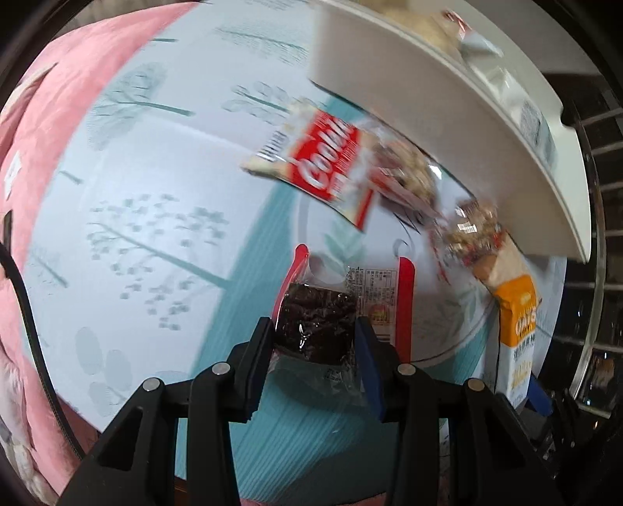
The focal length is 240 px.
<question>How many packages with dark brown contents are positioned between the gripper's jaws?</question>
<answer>There is one package between the jaws.</answer>
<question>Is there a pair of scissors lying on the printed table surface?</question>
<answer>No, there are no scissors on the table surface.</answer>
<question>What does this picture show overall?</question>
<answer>A black gripper reaches around a clear and red package of dark food on a pale blue and white leaf-patterned surface, with other snack packets and a white container nearby.</answer>
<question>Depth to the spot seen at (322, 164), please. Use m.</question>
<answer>about 0.133 metres</answer>
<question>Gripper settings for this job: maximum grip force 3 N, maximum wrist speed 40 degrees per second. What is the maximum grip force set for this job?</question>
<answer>3 N</answer>
